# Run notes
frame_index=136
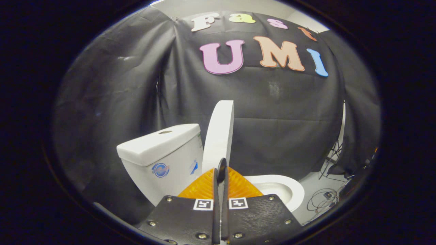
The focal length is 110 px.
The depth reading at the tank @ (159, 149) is 20.8cm.
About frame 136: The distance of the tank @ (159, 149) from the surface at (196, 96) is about 57.4cm.
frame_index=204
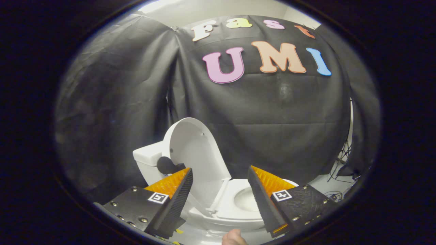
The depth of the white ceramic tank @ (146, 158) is 23.2cm.
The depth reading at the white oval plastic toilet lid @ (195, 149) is 42.0cm.
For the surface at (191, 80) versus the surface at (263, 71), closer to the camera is the surface at (263, 71).
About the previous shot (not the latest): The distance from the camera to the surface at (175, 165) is 25.9cm.
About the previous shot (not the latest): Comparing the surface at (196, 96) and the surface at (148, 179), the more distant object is the surface at (196, 96).
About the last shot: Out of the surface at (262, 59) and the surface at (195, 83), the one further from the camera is the surface at (195, 83).
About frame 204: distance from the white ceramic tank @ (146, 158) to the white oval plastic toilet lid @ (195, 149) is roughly 21.0cm
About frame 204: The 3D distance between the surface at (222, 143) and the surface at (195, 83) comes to 54.9cm.
